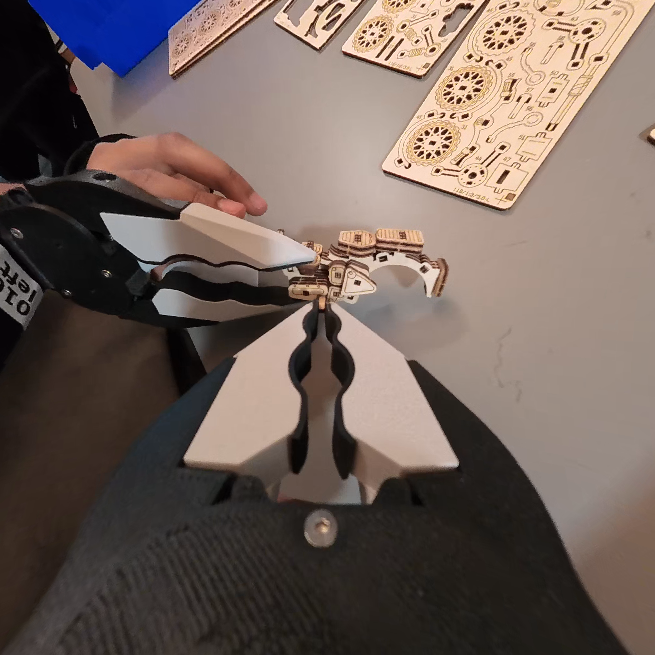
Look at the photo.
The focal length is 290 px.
What's the camera-distance offset of pixel x=182, y=346 beyond pixel x=394, y=188?
Roughly 2 inches
Compare pixel x=598, y=68 with pixel x=395, y=639: which one is closer to the camera?
Pixel x=395, y=639
Is pixel x=4, y=207 further away from the camera than pixel x=257, y=514? Reply YES or NO.
YES
Pixel x=644, y=168 from pixel x=257, y=514, distance?
Roughly 9 inches
